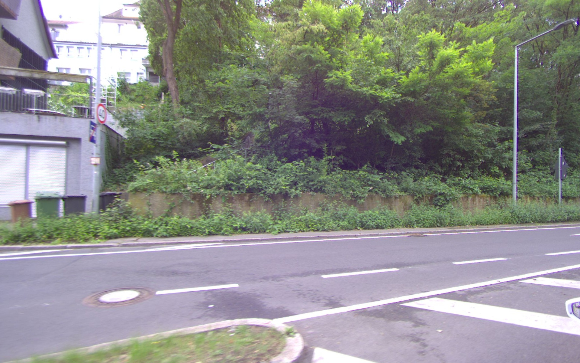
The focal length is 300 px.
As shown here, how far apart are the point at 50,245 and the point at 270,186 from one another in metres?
6.32

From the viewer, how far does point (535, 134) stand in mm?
18311

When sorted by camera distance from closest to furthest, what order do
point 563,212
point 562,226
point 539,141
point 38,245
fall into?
point 38,245
point 562,226
point 563,212
point 539,141

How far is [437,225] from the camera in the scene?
37.8 feet

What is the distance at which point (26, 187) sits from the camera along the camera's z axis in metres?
11.2

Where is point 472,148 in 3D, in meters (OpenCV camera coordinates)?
(9.53, -1.77, 15.75)

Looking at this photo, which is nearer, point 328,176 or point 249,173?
point 249,173

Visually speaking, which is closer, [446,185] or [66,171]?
[66,171]

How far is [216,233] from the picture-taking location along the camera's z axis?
29.6 feet

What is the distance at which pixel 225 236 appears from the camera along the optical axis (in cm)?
858

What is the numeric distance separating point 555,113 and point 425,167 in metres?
12.4

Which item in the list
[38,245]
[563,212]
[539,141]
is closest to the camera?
[38,245]

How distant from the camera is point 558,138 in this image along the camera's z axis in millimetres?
17982

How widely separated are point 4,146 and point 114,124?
4478 millimetres

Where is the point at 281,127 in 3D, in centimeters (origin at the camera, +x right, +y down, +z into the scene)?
(-51, -253, 1400)

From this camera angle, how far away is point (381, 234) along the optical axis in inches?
376

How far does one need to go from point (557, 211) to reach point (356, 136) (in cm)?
1030

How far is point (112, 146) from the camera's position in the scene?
14101 mm

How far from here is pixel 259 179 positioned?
10.5 m

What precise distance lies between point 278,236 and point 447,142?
11417 millimetres

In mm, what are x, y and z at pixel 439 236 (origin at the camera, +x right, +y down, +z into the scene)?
(4615, 1592, 9299)

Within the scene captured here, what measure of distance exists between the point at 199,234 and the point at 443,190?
10036mm
